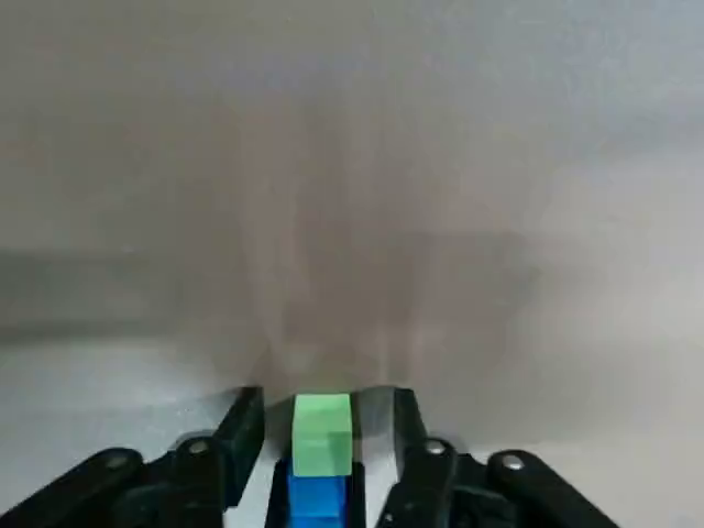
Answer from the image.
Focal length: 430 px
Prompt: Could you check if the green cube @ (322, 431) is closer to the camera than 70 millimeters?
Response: No.

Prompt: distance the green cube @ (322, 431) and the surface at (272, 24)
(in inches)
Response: 4.7 inches or so.

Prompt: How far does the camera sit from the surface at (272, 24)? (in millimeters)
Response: It's about 111 millimeters away.

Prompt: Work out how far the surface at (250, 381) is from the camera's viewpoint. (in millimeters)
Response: Somewhere near 151 millimeters.

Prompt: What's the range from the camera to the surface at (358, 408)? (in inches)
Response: Somewhere near 6.3 inches.

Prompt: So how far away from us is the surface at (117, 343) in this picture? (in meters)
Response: That's 0.142 meters.

